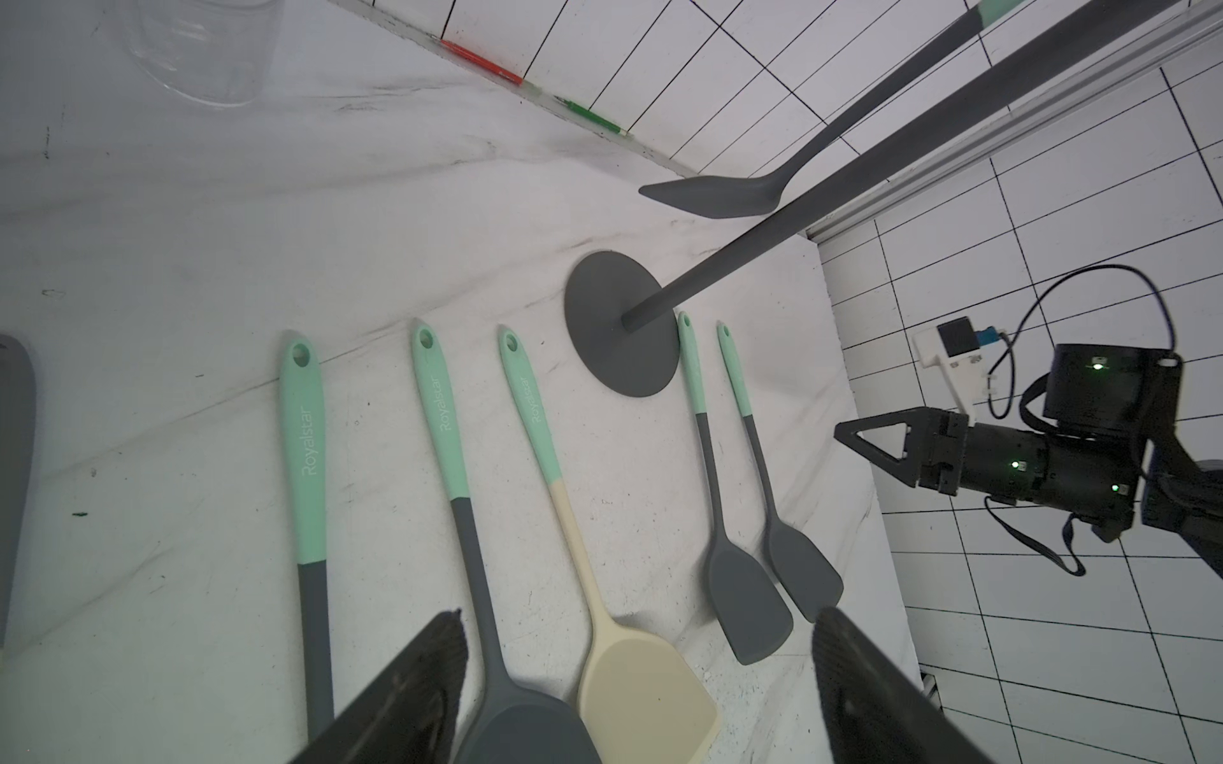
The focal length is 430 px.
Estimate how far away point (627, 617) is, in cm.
34.5
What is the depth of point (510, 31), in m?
0.391
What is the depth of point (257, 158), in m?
0.250
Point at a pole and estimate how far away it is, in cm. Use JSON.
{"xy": [1064, 41], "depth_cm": 19.3}
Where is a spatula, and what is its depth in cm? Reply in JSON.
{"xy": [651, 717], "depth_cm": 29.8}
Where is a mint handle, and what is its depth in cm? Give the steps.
Location: (524, 388)
Edge pixels: (504, 327), (554, 482)
Size in the image = √((554 − 504)² + (482 − 327)²) = 163 px
True size ≈ 11.6 cm
Distance = focal length × true size / size in the image = 430 × 11.6 / 163 = 30.6 cm
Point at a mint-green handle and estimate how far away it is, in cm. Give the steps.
Location: (427, 346)
Edge pixels: (421, 321), (457, 497)
Size in the image = √((457 − 421)² + (497 − 321)²) = 180 px
True size ≈ 11.1 cm
Distance = focal length × true size / size in the image = 430 × 11.1 / 180 = 26.5 cm
